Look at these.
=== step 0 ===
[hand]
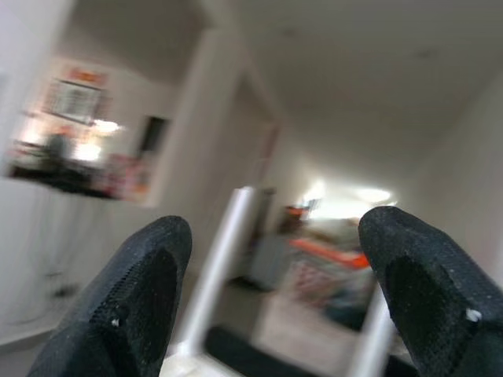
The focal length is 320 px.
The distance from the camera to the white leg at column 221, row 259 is 68.9 cm.
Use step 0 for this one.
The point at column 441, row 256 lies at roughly 6.7 cm from the camera.
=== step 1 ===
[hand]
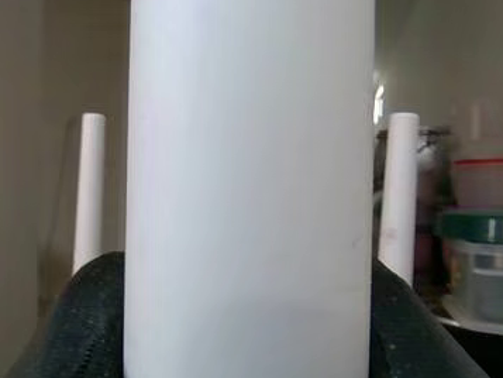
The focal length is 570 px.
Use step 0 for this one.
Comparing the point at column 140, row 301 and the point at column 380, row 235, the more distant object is the point at column 380, row 235.
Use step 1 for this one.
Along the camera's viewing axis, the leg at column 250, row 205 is 6.3 cm out.
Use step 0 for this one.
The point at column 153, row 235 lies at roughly 7.7 cm from the camera.
